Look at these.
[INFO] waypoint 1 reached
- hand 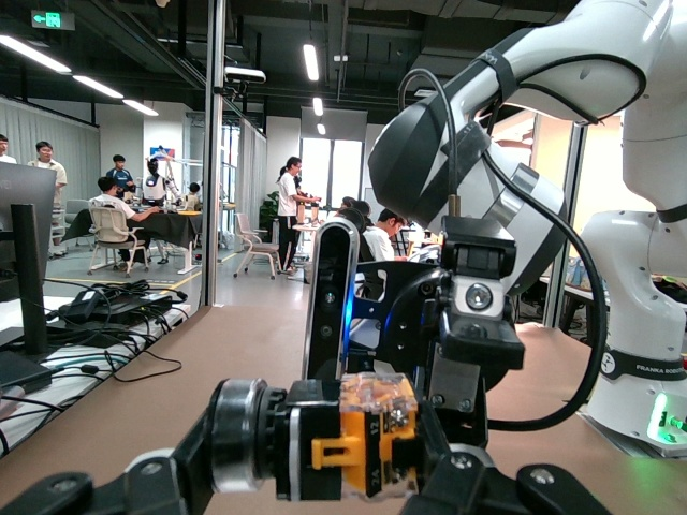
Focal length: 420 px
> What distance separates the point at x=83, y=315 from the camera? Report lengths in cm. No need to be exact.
108 centimetres
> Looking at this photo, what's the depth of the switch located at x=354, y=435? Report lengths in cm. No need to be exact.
12 centimetres
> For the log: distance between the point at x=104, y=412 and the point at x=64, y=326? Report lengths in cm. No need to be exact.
47 centimetres
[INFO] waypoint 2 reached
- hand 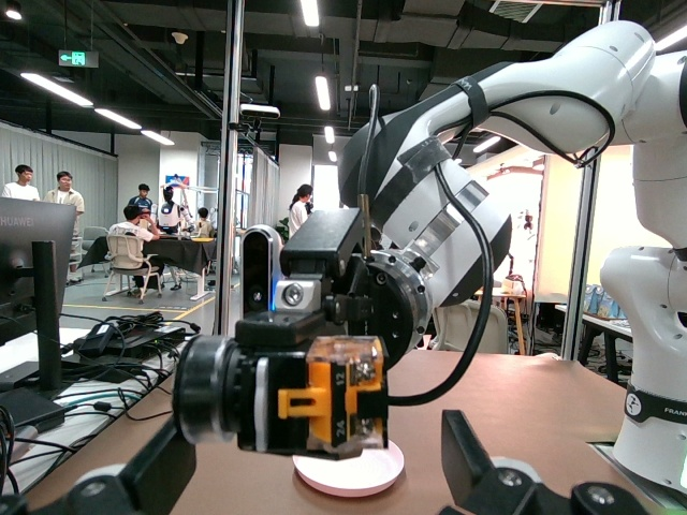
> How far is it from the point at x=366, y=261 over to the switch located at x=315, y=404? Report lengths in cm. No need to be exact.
16 centimetres
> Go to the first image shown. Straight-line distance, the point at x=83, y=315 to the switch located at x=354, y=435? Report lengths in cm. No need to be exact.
119 centimetres
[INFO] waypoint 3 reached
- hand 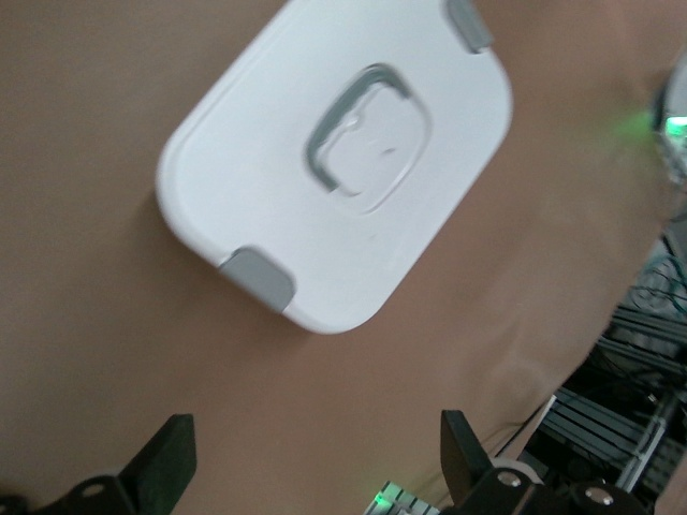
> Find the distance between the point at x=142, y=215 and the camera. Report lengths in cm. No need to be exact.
44 centimetres
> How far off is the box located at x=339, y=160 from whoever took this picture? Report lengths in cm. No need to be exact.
36 centimetres
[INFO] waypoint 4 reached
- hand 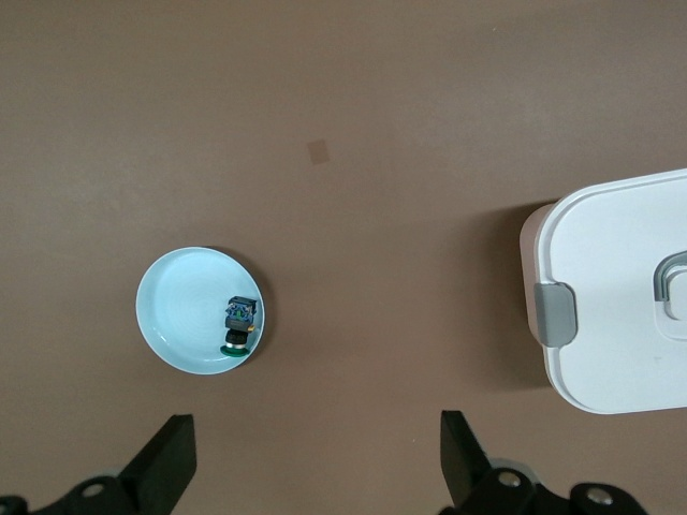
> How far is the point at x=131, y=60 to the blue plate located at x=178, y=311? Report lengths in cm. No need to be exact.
35 centimetres
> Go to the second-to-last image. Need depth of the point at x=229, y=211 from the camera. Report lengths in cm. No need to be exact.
32 centimetres
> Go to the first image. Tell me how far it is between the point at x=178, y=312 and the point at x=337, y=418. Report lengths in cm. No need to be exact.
129 centimetres
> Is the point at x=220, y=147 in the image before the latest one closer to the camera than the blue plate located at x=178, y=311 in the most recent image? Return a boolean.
true
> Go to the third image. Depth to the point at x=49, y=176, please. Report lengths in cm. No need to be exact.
40 centimetres
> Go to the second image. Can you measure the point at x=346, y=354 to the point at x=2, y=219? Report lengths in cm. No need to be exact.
105 centimetres
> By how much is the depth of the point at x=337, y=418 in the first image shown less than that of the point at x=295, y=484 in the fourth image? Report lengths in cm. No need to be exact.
51 centimetres
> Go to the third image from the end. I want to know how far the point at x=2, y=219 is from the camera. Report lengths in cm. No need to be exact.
87 centimetres
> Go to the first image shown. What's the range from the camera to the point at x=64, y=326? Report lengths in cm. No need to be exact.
105 centimetres
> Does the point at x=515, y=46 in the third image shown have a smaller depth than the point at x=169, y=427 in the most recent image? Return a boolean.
false
